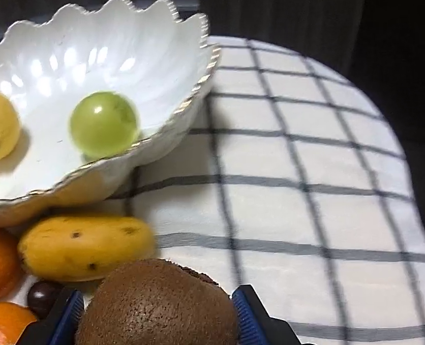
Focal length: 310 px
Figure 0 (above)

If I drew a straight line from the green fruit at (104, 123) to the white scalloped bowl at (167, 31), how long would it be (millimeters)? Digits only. 138
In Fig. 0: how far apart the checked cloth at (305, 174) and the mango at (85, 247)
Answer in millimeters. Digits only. 162
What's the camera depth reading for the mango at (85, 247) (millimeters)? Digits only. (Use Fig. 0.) 139
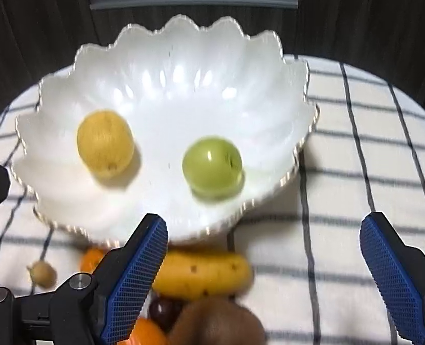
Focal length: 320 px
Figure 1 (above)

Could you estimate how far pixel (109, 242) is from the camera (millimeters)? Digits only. 190
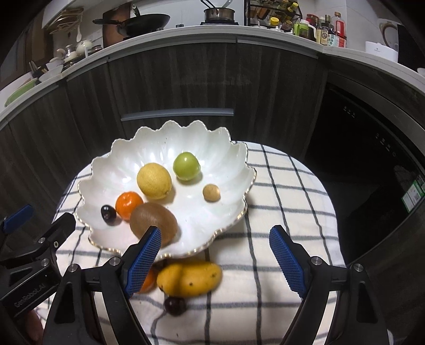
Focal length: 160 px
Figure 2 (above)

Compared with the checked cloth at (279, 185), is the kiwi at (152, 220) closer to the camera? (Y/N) Y
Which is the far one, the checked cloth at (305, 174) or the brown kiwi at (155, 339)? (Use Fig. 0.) checked cloth
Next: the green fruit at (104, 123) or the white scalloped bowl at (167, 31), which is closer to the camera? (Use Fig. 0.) green fruit
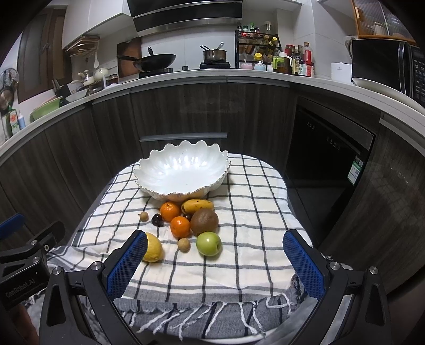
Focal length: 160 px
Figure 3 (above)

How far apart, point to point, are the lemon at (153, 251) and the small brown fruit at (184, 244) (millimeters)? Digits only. 65
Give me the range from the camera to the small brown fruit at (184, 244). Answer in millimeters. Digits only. 307
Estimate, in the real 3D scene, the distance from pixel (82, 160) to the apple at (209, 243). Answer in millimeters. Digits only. 1118
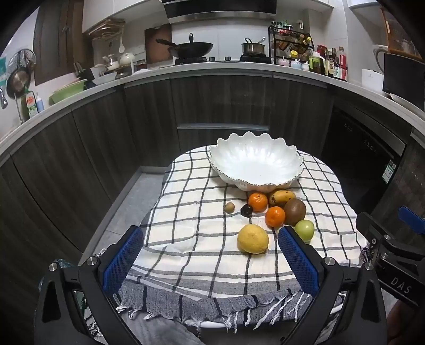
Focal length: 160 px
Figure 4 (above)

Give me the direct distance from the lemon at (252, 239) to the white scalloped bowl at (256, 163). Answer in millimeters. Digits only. 320
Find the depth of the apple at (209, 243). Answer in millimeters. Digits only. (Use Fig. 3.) 287
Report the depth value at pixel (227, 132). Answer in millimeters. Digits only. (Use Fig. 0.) 258
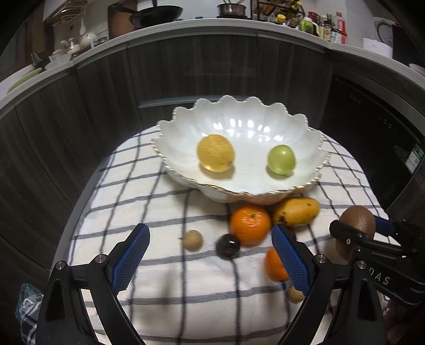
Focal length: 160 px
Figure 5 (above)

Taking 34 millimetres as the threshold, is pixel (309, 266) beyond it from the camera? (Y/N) Y
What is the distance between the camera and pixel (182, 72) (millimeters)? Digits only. 631
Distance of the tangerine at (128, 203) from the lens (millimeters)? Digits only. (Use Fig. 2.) 218
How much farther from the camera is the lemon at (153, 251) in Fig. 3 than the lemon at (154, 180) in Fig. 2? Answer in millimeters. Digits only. 35
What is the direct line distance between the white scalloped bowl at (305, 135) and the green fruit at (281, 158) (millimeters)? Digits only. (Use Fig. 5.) 102
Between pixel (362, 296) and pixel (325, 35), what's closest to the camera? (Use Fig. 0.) pixel (362, 296)
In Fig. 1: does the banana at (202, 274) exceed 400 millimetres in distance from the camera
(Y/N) N
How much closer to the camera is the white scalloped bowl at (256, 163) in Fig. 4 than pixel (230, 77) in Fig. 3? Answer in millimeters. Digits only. 221
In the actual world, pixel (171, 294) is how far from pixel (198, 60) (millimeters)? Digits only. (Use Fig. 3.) 1560
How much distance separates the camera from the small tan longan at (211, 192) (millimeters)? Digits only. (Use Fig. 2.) 250
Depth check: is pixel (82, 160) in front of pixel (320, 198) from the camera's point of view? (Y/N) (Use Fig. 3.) N
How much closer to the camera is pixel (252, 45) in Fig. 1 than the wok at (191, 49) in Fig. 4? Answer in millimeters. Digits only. 502
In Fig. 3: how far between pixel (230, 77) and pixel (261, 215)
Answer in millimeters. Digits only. 751
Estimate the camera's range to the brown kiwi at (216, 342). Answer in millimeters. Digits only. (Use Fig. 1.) 166
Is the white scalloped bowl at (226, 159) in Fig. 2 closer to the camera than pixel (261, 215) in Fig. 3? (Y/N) Y
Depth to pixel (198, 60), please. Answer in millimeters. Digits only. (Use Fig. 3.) 1137
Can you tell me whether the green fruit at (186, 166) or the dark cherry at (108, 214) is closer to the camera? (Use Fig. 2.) dark cherry
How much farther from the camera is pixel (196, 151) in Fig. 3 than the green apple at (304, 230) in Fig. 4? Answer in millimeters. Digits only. 295
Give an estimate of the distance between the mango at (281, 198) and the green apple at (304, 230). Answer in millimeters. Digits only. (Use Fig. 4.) 103
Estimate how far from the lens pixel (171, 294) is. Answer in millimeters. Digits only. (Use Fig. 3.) 237
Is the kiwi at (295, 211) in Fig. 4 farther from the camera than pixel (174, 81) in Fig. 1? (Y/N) N
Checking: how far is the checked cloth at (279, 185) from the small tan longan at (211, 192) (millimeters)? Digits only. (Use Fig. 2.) 135
